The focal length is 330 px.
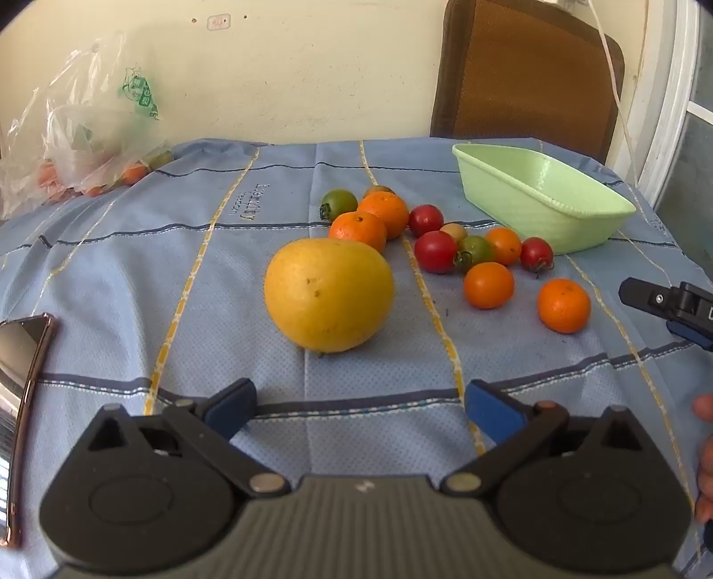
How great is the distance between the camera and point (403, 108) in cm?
43.6

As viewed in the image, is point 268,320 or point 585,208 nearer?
point 268,320

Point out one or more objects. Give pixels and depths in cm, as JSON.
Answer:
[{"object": "blue cloth", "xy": [111, 276], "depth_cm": 19.7}]

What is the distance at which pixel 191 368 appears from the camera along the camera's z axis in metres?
0.156

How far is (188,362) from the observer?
0.158 m

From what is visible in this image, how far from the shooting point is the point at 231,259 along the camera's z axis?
22.5 centimetres

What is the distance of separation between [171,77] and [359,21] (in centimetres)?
28.4

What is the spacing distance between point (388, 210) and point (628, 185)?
497 millimetres

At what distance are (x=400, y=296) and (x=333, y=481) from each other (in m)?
0.156

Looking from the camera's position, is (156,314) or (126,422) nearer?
(126,422)

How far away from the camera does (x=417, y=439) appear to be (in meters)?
0.139

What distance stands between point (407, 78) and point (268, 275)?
424mm

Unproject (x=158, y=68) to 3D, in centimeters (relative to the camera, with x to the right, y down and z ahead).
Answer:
(-30.6, -35.3, 32.4)

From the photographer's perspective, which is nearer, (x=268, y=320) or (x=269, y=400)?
(x=269, y=400)

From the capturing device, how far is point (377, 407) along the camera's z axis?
150 mm

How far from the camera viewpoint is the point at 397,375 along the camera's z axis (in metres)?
0.163

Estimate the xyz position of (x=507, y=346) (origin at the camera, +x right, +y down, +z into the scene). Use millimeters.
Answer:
(83, 24, 180)

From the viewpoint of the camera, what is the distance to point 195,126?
407 mm
